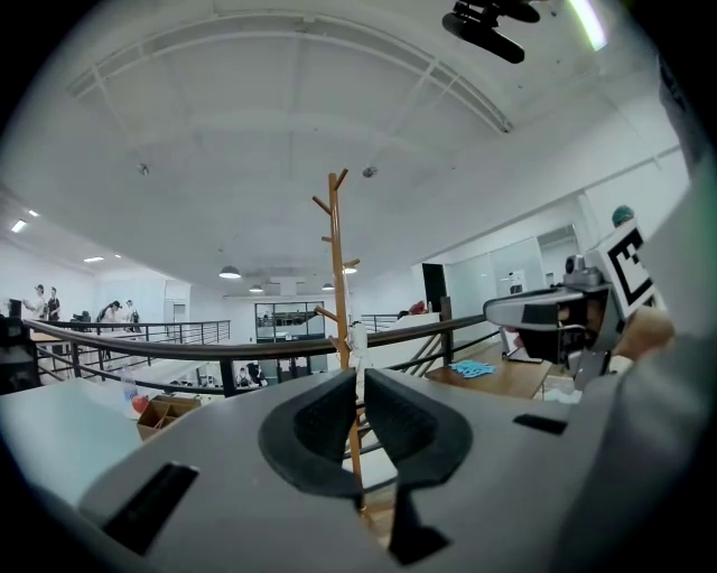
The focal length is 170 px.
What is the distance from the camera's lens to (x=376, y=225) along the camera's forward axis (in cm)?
449.3

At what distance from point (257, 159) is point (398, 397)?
3.447 m

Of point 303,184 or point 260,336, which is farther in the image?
point 260,336

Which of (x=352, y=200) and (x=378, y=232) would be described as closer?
(x=352, y=200)

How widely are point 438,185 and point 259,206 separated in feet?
12.852

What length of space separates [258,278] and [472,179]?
7128 mm

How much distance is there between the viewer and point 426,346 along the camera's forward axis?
9.737 feet

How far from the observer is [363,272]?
6144 mm

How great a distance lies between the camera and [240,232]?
375.0 centimetres

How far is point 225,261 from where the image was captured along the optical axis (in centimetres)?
463.9

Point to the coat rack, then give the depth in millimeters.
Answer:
(337, 279), 573 millimeters

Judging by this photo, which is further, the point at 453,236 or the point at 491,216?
the point at 453,236

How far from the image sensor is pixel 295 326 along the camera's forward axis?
6676 mm

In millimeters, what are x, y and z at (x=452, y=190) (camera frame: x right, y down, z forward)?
(1957, -2005, 3008)

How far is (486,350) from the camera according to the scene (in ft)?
3.985

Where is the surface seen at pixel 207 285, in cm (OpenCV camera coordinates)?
(-562.2, -1.8, 511.9)

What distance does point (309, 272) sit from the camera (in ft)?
21.746

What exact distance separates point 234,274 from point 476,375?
4.703 metres
